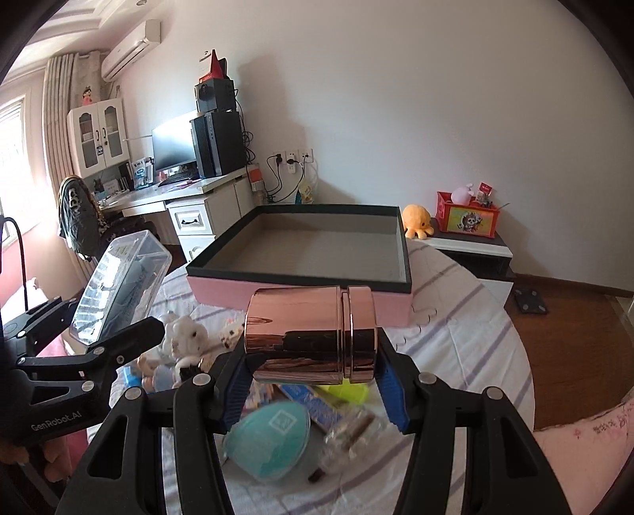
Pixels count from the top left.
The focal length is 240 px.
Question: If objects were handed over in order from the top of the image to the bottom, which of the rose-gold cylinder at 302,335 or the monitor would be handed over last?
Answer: the rose-gold cylinder

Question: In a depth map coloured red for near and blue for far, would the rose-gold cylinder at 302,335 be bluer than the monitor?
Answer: no

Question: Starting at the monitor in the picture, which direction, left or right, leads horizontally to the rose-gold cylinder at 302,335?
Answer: right

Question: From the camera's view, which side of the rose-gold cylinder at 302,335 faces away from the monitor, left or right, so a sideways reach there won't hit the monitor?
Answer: right

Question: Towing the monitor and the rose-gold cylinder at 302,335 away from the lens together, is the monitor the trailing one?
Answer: no

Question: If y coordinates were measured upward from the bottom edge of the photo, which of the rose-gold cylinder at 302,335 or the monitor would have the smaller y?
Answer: the rose-gold cylinder

